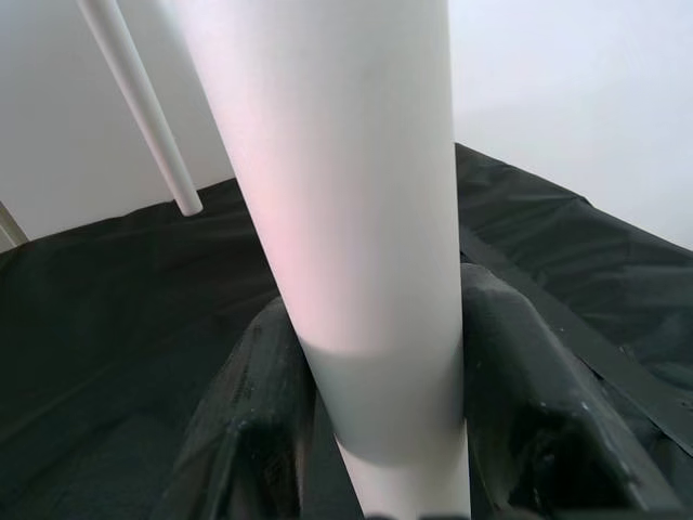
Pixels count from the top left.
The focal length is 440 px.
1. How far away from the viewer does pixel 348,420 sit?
around 3.0 inches
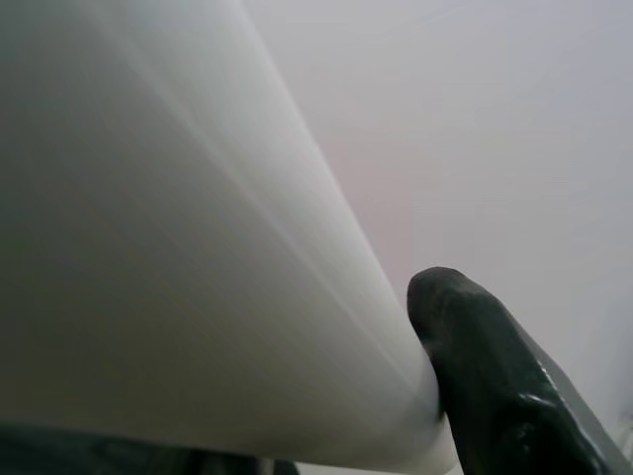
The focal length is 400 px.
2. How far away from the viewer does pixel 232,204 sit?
around 2.3 inches
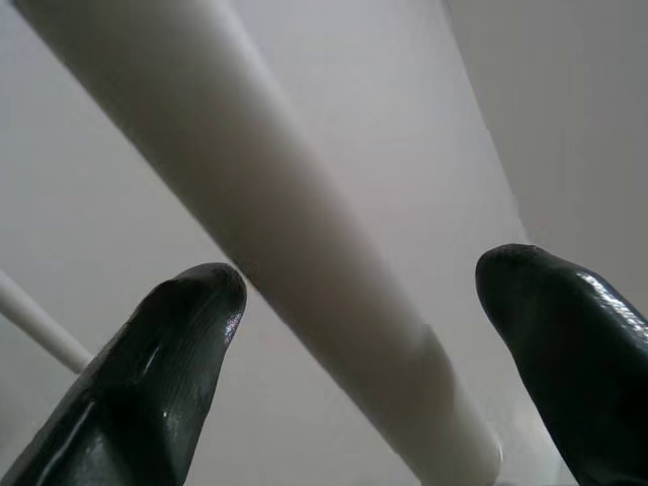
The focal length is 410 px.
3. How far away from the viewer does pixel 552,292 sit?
around 2.8 inches
